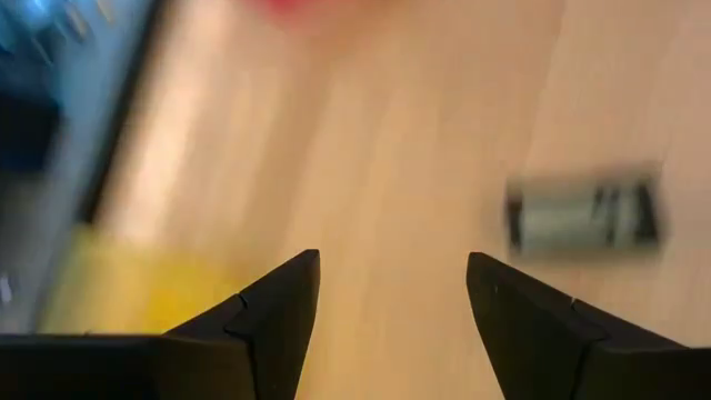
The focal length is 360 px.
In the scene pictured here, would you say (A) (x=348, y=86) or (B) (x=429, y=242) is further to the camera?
(A) (x=348, y=86)

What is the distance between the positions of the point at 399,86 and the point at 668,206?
6.33 inches

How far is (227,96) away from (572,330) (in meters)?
0.324

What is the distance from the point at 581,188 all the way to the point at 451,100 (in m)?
0.089

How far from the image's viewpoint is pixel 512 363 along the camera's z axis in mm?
80

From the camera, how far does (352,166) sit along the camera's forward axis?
24.6 cm

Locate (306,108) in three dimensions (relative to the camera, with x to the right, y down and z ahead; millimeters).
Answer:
(-40, -73, 275)

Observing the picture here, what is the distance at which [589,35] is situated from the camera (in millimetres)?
194

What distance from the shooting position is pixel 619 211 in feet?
0.535

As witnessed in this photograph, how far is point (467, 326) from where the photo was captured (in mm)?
193

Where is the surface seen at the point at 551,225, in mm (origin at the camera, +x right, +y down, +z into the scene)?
(94, 10, 175)

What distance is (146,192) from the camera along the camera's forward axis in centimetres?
34.6

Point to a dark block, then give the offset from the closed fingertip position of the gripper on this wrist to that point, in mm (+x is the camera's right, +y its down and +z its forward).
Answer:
(583, 211), offset (97, -15, 60)

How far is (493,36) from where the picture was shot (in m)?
0.219

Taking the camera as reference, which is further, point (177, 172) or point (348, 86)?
point (177, 172)

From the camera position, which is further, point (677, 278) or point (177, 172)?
point (177, 172)

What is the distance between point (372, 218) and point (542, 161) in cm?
10.3

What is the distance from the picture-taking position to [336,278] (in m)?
0.235
